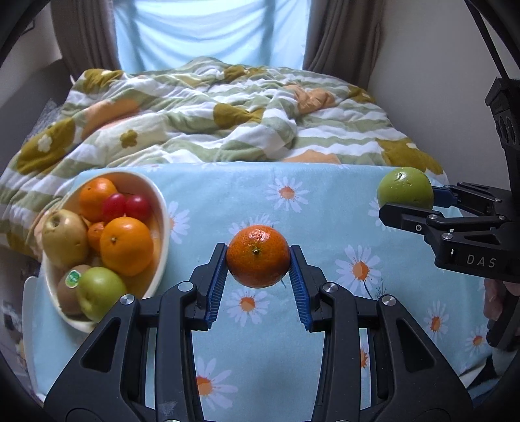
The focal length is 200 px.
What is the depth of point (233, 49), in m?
1.07
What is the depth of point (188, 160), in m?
0.49
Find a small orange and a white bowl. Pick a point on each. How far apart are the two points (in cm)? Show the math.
Small orange: at (257, 255), depth: about 9.9 cm
White bowl: at (129, 182), depth: about 21.4 cm
Gap in the image plane: about 17.0 cm
Depth gap = 21.4 - 9.9 = 11.5 cm
Total distance = sqrt(gap in the image plane^2 + depth gap^2) = sqrt(17.0^2 + 11.5^2) = 20.5 cm
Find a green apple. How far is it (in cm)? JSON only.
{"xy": [100, 287], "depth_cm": 11.1}
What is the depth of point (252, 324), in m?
0.16
